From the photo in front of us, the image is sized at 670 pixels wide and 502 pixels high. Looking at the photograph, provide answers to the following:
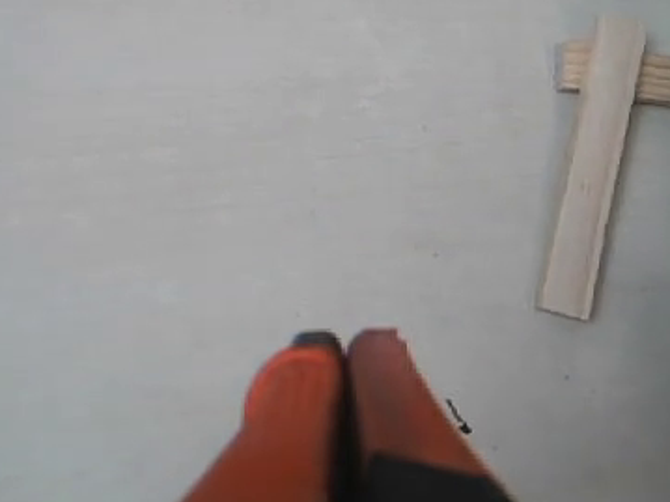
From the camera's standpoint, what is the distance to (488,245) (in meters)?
0.333

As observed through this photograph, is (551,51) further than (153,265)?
Yes

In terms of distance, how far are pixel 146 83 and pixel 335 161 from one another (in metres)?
0.069

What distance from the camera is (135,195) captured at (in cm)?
29.5

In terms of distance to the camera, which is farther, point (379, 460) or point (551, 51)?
point (551, 51)

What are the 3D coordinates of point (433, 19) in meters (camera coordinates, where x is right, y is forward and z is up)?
(0.037, 0.340, 0.087)

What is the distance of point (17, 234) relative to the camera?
283 millimetres

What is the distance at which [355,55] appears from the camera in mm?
327

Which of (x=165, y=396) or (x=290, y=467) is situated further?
(x=165, y=396)

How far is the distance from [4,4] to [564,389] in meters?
0.231

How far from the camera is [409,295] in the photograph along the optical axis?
0.320 meters

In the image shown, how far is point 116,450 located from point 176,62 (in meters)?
0.125

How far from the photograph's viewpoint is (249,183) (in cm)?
30.8

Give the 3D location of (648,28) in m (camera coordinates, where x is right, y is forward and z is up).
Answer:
(0.129, 0.371, 0.091)

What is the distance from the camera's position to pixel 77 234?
288mm

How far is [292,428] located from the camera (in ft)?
0.303

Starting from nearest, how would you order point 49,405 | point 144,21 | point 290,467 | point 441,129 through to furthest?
point 290,467 < point 49,405 < point 144,21 < point 441,129

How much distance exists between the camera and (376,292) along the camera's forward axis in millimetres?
317

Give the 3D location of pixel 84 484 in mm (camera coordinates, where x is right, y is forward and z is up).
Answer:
(-73, 280, -67)

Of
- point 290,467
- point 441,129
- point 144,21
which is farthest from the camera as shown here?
point 441,129

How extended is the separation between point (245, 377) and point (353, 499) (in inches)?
7.81

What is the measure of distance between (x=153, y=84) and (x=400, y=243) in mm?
100
